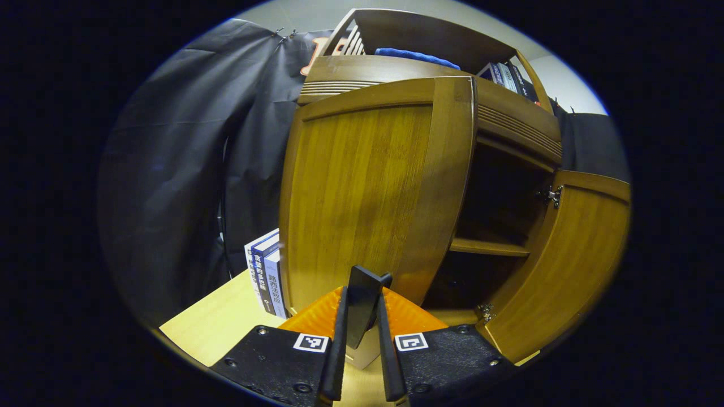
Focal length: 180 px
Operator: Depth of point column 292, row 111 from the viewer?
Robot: ~22.3 in
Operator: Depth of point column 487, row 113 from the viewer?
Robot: ~8.1 in
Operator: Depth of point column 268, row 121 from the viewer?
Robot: ~21.7 in
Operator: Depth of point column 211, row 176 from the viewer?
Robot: ~18.3 in
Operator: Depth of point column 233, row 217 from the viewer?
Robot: ~22.7 in
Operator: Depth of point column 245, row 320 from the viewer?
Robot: ~13.6 in
